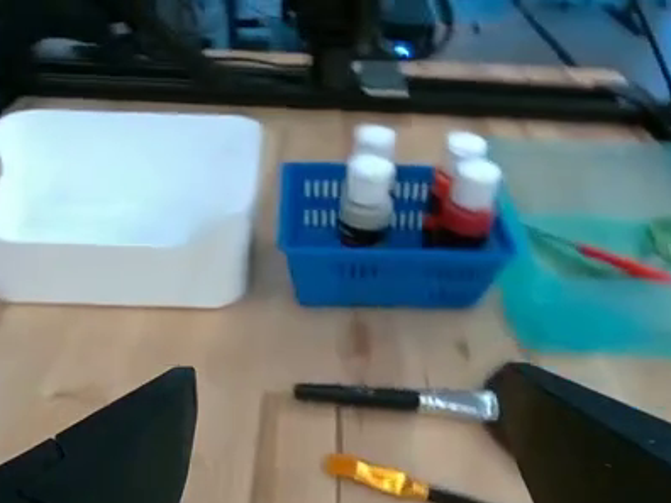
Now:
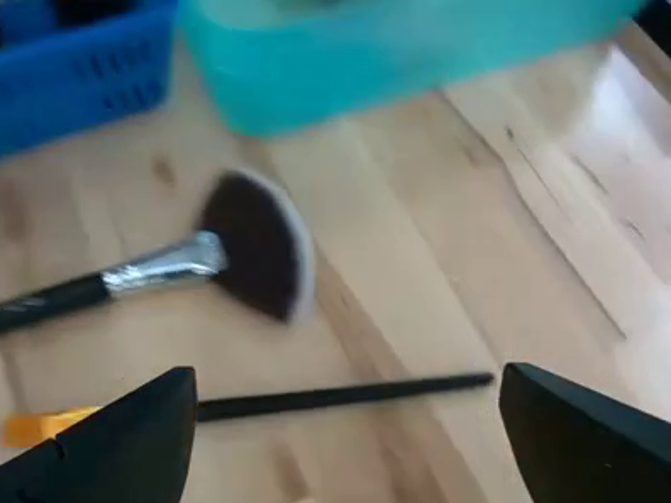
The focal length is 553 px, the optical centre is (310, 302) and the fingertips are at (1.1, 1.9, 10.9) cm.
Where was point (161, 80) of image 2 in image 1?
[478, 294]
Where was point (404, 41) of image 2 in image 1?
[657, 318]
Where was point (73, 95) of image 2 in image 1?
[417, 285]
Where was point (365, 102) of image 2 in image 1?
[618, 350]
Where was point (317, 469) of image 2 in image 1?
out of view
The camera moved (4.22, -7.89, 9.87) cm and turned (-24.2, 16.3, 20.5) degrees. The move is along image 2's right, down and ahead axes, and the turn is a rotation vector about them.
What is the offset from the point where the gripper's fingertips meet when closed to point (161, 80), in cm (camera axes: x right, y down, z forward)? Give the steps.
Same point in image 1: (478, 294)
Lens distortion: small
Corrected for the turn = (478, 294) rotated by (24.2, -16.3, -20.5) degrees = (268, 17)
Disparity in x = 268 - 161 = 107 px
Pixels from centre = 268 - 310 = -42 px
Depth = (focal length * move right - pixels from centre * move ahead) / disparity = (553 * 4.22 - (-42) * 9.87) / 107 = (2333.66 - (-414.54)) / 107 = 2748.2 / 107 = 25.7 cm
Right of the camera = (x - centre x) * depth / focal length = (161 - 310) * 25.7 / 553 = -6.9 cm
Down from the camera = (y - centre y) * depth / focal length = (80 - 302) * 25.7 / 553 = -10.3 cm
From the fingertips = (right, down, depth) - fingertips = (-6.9, -10.3, 25.7) - (1.1, 1.9, 10.9) = (-8.0, -12.2, 14.8) cm
Between the fingers? no
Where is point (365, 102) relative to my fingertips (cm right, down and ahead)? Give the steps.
Same point in image 1: (618, 350)
Lens distortion: small
Corrected for the turn = (618, 350) rotated by (24.2, -16.3, -20.5) degrees = (410, 36)
Disparity in y = 36 - 102 = -66 px
Pixels from centre = 36 - 302 = -266 px
Depth = (focal length * move down - pixels from centre * move ahead) / disparity = (553 * (-7.89) - (-266) * 9.87) / (-66) = (-4363.17 - (-2625.42)) / (-66) = -1737.75 / (-66) = 26.3 cm
Right of the camera = (x - centre x) * depth / focal length = (365 - 310) * 26.3 / 553 = 2.6 cm
Down from the camera = (y - centre y) * depth / focal length = (102 - 302) * 26.3 / 553 = -9.5 cm
From the fingertips = (right, down, depth) - fingertips = (2.6, -9.5, 26.3) - (1.1, 1.9, 10.9) = (1.5, -11.4, 15.4) cm
Between the fingers? no
